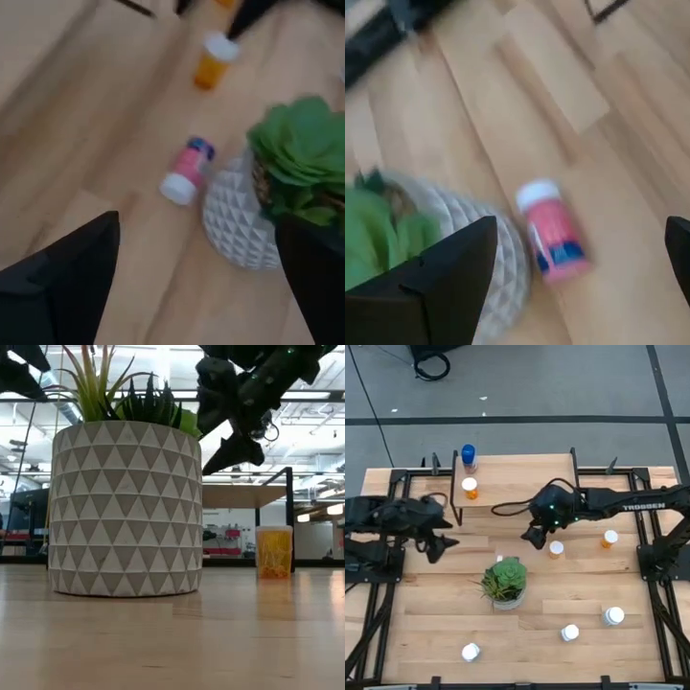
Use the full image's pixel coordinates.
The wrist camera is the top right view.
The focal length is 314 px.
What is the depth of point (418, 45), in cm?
45.0
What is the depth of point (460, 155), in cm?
35.7
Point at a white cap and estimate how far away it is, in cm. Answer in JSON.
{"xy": [537, 194], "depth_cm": 25.9}
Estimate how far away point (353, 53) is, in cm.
45.0
